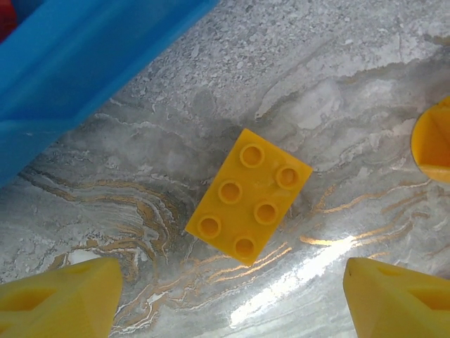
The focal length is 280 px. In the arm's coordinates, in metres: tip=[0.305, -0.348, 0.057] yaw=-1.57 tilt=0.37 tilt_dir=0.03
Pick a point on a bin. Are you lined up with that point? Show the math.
Bin: pixel (84, 56)
Spot straight below the gripper: (232, 253)
Offset right in the picture ≈ -0.041 m
Offset up in the picture ≈ 0.068 m
Picture right, in the arm's axes = (cos(yaw), sin(yaw)) = (cos(-1.57), sin(-1.57)) = (0.001, -1.000)
Picture up, in the arm's axes = (-sin(yaw), cos(yaw)) = (1.000, 0.001)
Move = offset right × picture right + offset up × picture up = -0.041 × (0.001, -1.000) + 0.068 × (1.000, 0.001) = (0.068, 0.041) m
Target = tip + move = (0.305, -0.348) + (0.068, 0.041) = (0.373, -0.307) m
Length of the move = √(0.068² + 0.041²) = 0.079 m
Lined up (within 0.02 m)? 0.079 ≥ 0.02, so no
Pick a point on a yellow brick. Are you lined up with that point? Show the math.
Yellow brick: pixel (248, 196)
Spot straight below the gripper: (232, 253)
Offset right in the picture ≈ 0.006 m
Offset up in the picture ≈ 0.023 m
Picture right, in the arm's axes = (cos(yaw), sin(yaw)) = (cos(-1.57), sin(-1.57)) = (0.001, -1.000)
Picture up, in the arm's axes = (-sin(yaw), cos(yaw)) = (1.000, 0.001)
Move = offset right × picture right + offset up × picture up = 0.006 × (0.001, -1.000) + 0.023 × (1.000, 0.001) = (0.023, -0.006) m
Target = tip + move = (0.305, -0.348) + (0.023, -0.006) = (0.328, -0.354) m
Length of the move = √(0.023² + (-0.006)²) = 0.024 m
Lined up (within 0.02 m)? 0.024 ≥ 0.02, so no
